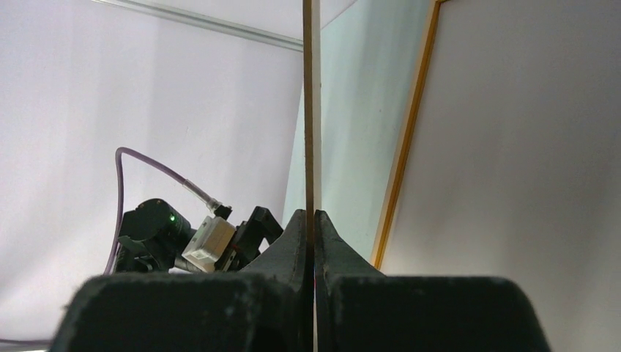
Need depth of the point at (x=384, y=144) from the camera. The camera is 52 centimetres from the point at (x=384, y=144).
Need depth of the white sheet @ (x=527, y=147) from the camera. The camera is 28 centimetres from the white sheet @ (x=527, y=147).
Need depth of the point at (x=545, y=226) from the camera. The camera is 26 centimetres from the point at (x=545, y=226).
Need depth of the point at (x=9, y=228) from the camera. The camera is 89 centimetres from the point at (x=9, y=228).
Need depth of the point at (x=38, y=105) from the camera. The camera is 87 centimetres from the point at (x=38, y=105).
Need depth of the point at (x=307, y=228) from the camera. The camera is 11 centimetres from the point at (x=307, y=228).
